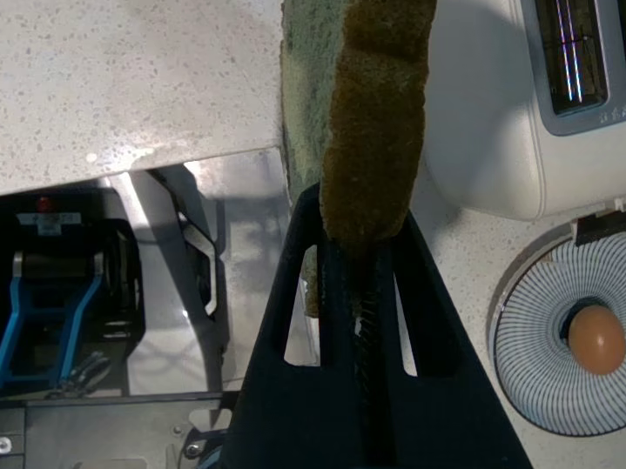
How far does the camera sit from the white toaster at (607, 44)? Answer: 27.7 cm from the camera.
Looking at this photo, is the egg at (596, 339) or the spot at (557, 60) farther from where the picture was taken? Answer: The egg at (596, 339) lies farther out.
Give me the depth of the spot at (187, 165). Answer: Somewhere near 43.5 cm.
